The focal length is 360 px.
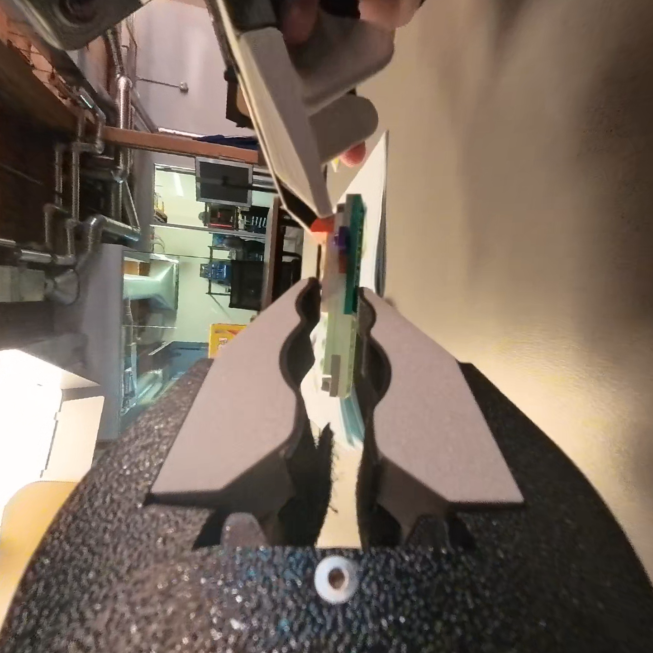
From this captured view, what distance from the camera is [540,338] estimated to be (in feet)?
0.399

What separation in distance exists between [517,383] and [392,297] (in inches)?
4.95

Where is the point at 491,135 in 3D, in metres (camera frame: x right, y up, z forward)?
(0.070, 0.081, 0.152)

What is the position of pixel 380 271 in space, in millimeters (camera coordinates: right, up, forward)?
(40, 42, 270)

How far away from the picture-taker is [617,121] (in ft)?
0.325

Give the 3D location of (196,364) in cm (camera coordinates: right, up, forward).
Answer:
(-3.3, -1.0, 9.4)

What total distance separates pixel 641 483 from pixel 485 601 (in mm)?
70

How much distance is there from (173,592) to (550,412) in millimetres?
114

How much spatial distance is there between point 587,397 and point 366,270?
0.655 feet

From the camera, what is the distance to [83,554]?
0.185 feet

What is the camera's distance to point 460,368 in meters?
0.093

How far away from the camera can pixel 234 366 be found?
0.093 m

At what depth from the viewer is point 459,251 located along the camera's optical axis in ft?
0.558

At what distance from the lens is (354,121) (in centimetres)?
17.8

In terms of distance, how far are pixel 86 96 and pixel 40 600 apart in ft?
17.158

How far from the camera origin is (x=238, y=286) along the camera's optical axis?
3328mm

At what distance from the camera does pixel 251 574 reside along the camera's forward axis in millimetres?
50
